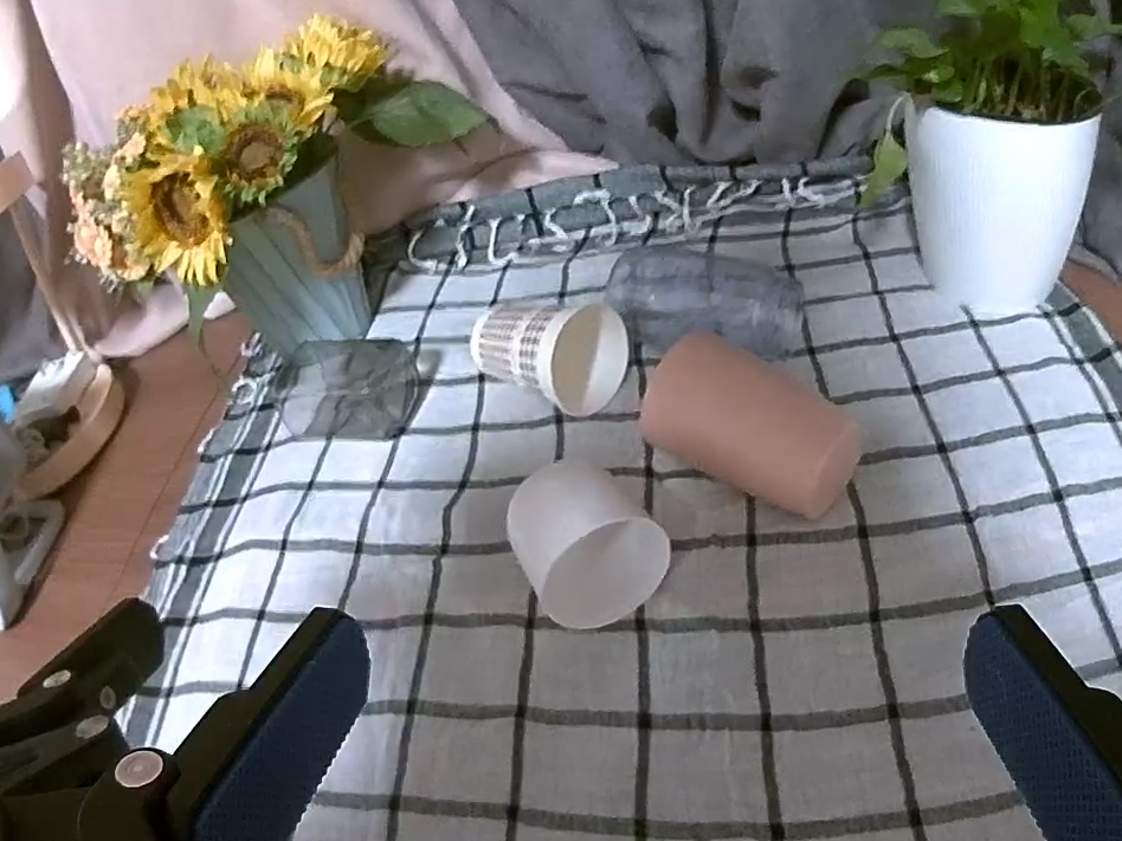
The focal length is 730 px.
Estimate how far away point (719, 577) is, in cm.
36.3
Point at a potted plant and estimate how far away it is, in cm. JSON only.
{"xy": [999, 95], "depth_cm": 42.3}
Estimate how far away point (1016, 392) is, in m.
0.422
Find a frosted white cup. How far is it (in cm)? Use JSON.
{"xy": [592, 554], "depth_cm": 32.6}
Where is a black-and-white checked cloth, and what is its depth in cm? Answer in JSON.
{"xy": [729, 821], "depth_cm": 26.8}
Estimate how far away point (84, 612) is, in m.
0.402
